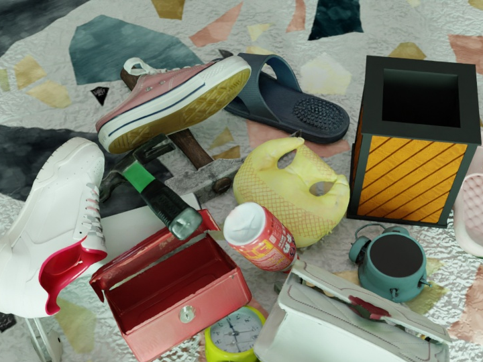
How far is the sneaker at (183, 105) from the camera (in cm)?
88.4
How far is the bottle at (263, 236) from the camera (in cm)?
76.2
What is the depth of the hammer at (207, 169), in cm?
95.6
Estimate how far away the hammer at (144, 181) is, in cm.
75.2
